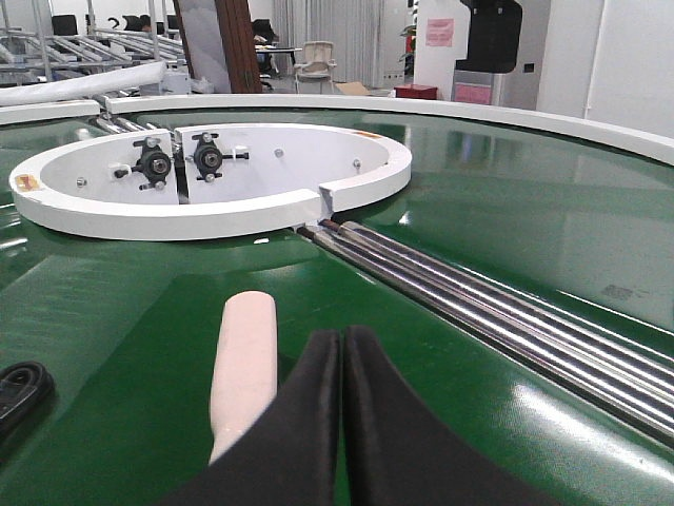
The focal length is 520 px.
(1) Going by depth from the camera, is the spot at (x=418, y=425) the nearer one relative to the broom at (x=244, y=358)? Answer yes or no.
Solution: Yes.
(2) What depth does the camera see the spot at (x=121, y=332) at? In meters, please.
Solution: Approximately 0.444 m.
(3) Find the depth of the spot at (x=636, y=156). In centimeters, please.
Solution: Approximately 106.5 cm.
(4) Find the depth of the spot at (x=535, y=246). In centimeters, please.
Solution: Approximately 62.7 cm.
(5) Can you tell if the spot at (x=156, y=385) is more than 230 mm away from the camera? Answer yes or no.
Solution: Yes.
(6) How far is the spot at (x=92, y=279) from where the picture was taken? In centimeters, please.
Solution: Approximately 53.4 cm.
